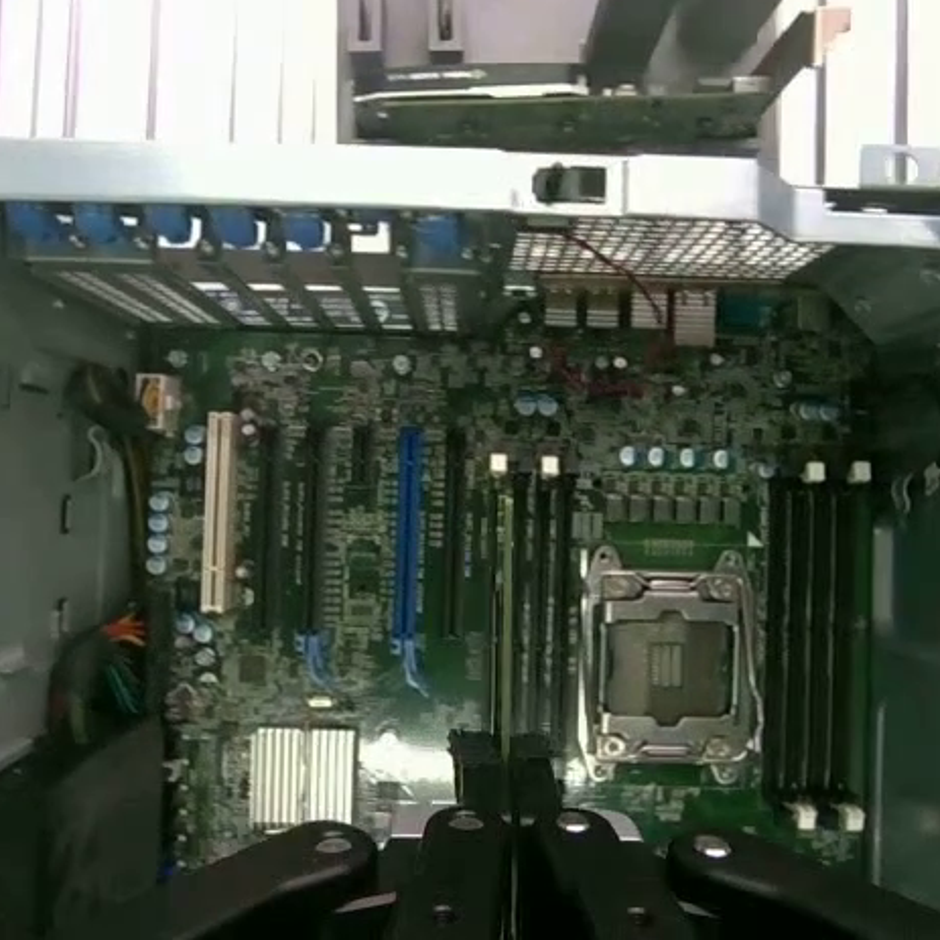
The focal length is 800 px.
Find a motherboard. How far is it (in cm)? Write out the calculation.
Location: (583, 539)
Edges: (150, 583), (865, 579)
Span in pixels = √((865 - 150)² + (583 - 579)²) = 715 px
Physical span ≈ 31.8 cm
Distance = focal length · physical span / span in pixels = 800 · 31.8 / 715 = 35.6 cm
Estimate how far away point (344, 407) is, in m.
0.358
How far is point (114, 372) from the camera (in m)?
0.336
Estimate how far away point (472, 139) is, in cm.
32.4
